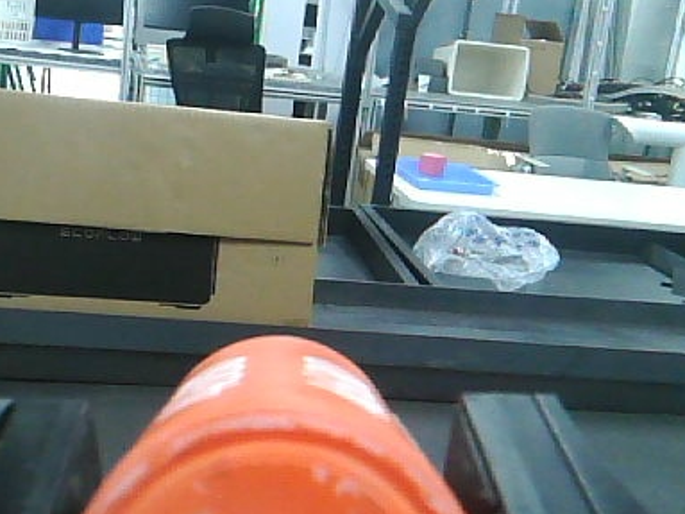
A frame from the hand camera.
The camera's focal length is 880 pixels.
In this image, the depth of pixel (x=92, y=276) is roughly 35.3 in.
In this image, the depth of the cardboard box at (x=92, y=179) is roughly 34.4 in.
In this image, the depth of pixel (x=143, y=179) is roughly 34.8 in.
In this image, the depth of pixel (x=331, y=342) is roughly 37.2 in.
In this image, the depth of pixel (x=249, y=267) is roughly 36.7 in.
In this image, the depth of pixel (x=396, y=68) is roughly 76.5 in.
